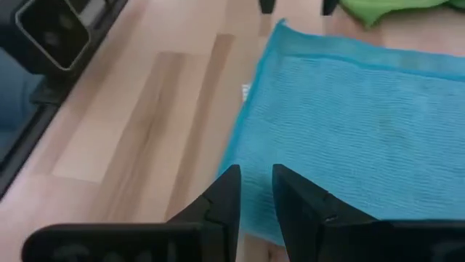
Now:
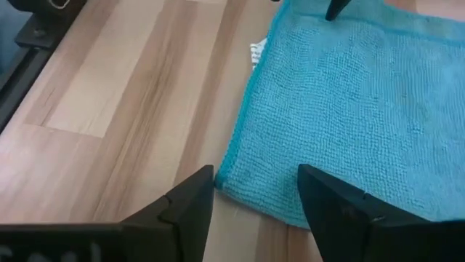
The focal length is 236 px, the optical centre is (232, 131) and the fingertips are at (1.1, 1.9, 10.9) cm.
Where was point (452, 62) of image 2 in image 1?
[427, 92]
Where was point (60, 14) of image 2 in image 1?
[66, 75]
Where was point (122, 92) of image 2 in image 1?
[117, 140]
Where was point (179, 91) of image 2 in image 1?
[168, 137]
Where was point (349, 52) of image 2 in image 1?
[330, 87]
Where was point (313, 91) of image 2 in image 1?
[297, 125]
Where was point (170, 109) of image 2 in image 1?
[160, 154]
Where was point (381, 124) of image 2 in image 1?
[363, 153]
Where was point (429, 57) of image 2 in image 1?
[405, 89]
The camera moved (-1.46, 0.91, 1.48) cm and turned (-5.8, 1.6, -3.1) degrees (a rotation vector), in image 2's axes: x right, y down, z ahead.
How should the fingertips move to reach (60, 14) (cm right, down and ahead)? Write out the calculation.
Same point in image 1: (66, 75)
Lens distortion: small
With the camera's turn undone = (66, 75) rotated by (5.8, -1.6, 3.1) degrees = (54, 38)
Shift in y = 38 − 14 = 24 px
Pixels from centre = 38 − 131 = -93 px
Depth = (focal length × move down − pixels from centre × move ahead) ÷ shift = (236 × 0.91 − (-93) × 1.48) ÷ 24 = (214.76 − (-137.64)) ÷ 24 = 352.4 ÷ 24 = 14.7 cm
Right of the camera ≈ -10.9 cm
Down from the camera ≈ -7.4 cm
From the fingertips = (right, down, depth) − fingertips = (-10.9, -7.4, 14.7) − (1.1, 1.9, 10.9) = (-12.0, -9.3, 3.8) cm
Would closing now pinch that exact spot? no
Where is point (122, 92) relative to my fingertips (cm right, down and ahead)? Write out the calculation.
Same point in image 1: (117, 140)
Lens distortion: small
With the camera's turn undone = (117, 140) rotated by (5.8, -1.6, 3.1) degrees = (109, 110)
Shift in y = 110 − 92 = 18 px
Pixels from centre = 110 − 131 = -21 px
Depth = (focal length × move down − pixels from centre × move ahead) ÷ shift = (236 × 0.91 − (-21) × 1.48) ÷ 18 = (214.76 − (-31.08)) ÷ 18 = 245.84 ÷ 18 = 13.7 cm
Right of the camera = (x − centre x) × depth ÷ focal length = (122 − 232) × 13.7 ÷ 236 = -6.4 cm
Down from the camera = (y − centre y) × depth ÷ focal length = (92 − 131) × 13.7 ÷ 236 = -2.3 cm
From the fingertips = (right, down, depth) − fingertips = (-6.4, -2.3, 13.7) − (1.1, 1.9, 10.9) = (-7.5, -4.2, 2.8) cm
Would closing now pinch that exact spot? no
